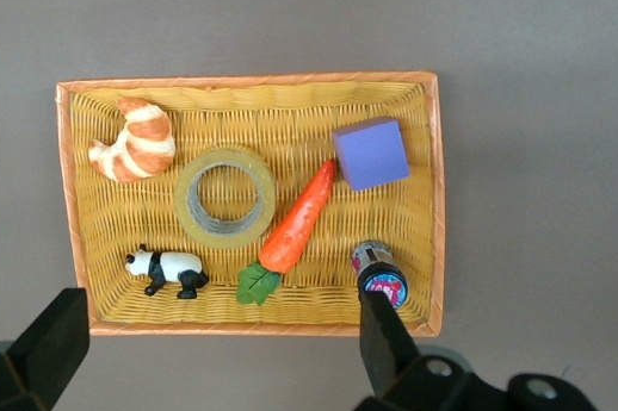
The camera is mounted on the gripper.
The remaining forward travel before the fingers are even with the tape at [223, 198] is 15.2 inches.
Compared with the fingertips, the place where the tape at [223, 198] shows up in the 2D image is higher.
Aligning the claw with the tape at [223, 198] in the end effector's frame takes 1.0 inches left and 1.5 inches down.
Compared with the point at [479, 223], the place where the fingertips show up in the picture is lower.
